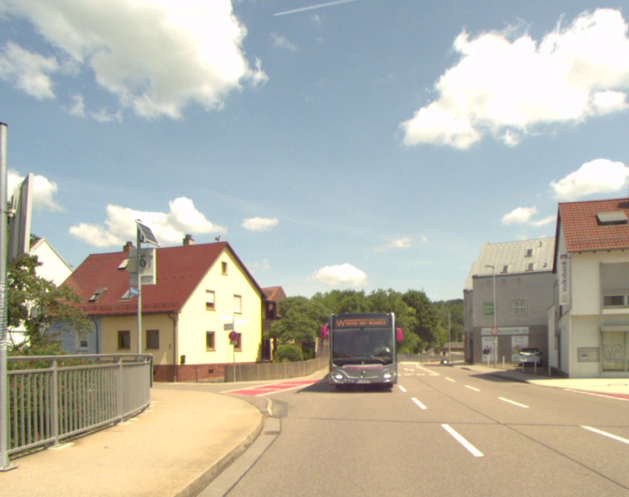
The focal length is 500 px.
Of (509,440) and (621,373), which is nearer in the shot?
(509,440)

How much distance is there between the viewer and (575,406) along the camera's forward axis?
1285cm

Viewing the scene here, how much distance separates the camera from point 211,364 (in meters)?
32.5

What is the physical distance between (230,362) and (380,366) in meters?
18.6

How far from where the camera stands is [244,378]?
28176mm

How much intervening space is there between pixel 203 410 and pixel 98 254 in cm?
3137

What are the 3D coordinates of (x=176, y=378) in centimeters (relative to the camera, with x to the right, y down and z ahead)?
(-830, 786, 2992)

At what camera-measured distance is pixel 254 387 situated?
23328mm

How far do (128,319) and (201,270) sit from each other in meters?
5.44

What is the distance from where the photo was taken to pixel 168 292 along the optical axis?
1276 inches

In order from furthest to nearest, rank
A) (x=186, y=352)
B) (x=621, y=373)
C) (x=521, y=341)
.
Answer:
(x=521, y=341) > (x=186, y=352) > (x=621, y=373)

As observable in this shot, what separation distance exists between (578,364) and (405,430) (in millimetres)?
16457

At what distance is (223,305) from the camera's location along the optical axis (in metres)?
34.5

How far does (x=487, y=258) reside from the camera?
49083 millimetres

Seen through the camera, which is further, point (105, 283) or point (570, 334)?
point (105, 283)

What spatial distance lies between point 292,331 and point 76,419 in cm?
2822

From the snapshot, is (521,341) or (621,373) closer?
(621,373)

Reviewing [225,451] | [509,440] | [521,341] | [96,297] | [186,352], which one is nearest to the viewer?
[225,451]

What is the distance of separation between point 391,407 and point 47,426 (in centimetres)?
907

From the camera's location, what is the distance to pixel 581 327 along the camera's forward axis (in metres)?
22.3

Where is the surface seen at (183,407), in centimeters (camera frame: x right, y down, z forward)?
(-354, 430, 1329)

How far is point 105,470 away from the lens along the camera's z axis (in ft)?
20.4

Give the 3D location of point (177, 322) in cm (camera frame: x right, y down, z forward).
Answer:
(-815, 462, 3059)
